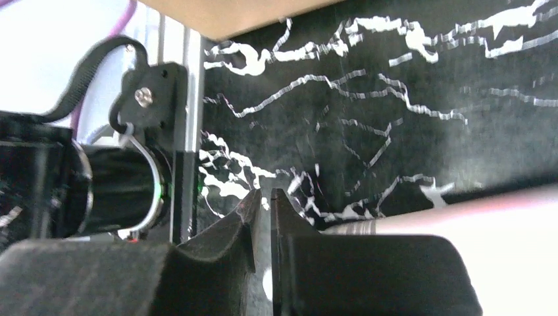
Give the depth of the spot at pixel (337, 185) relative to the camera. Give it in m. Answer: Estimated at 0.162 metres.
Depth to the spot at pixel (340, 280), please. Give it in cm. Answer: Somewhere near 3.1 centimetres.
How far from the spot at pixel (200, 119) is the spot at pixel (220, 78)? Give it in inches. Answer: Roughly 1.3 inches in a straight line.
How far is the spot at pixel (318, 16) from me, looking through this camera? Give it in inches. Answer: Looks like 6.7 inches.
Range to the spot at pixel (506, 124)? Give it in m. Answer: I'd say 0.128 metres.
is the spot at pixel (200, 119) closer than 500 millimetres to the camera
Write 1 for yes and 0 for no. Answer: 1
